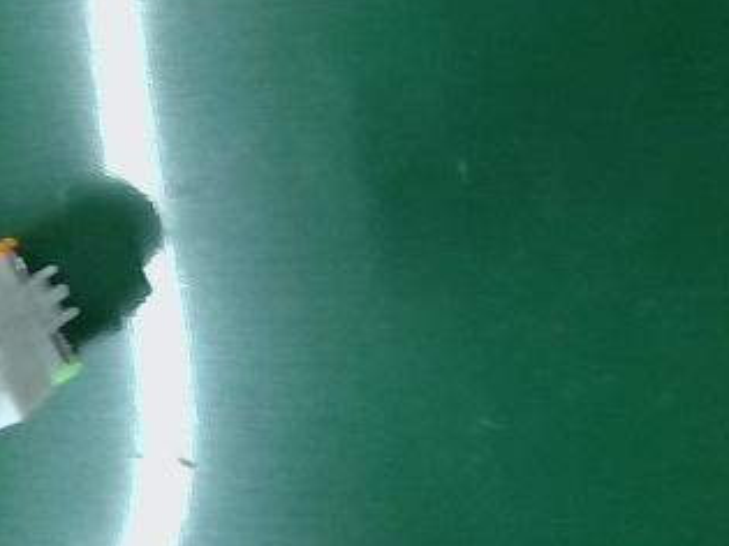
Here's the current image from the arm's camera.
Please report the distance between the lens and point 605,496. 21 centimetres
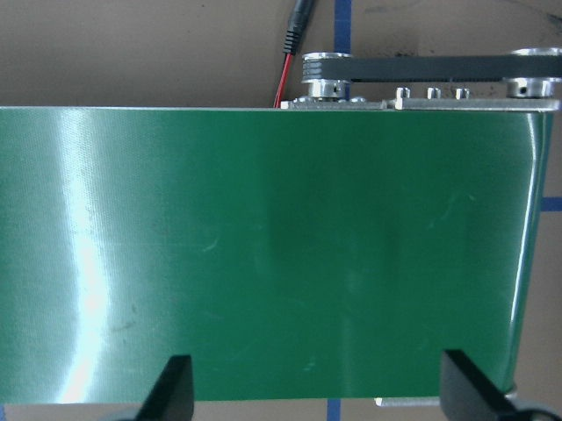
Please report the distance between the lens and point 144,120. 19 centimetres
